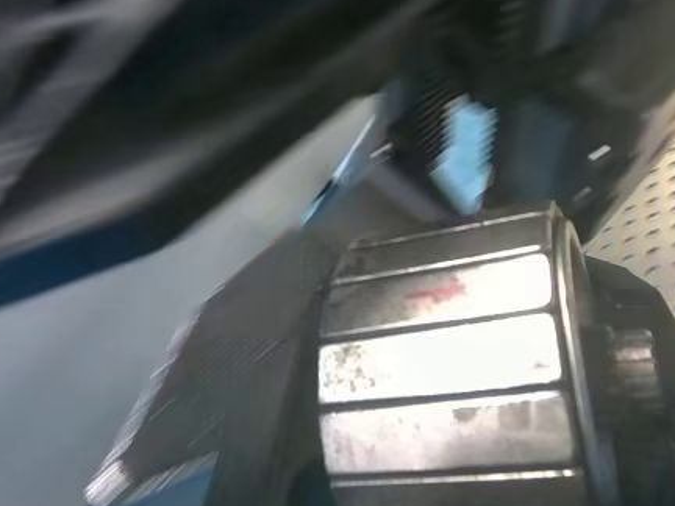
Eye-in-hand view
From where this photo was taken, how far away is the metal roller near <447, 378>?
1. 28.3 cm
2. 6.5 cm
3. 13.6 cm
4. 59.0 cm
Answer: 2
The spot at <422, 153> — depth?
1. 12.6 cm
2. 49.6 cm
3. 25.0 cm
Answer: 1
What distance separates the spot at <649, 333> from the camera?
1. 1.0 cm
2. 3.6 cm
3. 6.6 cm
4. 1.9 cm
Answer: 3
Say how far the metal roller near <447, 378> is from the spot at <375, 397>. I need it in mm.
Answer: 8 mm.
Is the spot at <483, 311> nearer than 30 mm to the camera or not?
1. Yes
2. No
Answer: 2
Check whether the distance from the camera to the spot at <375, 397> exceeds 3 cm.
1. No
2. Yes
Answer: 2
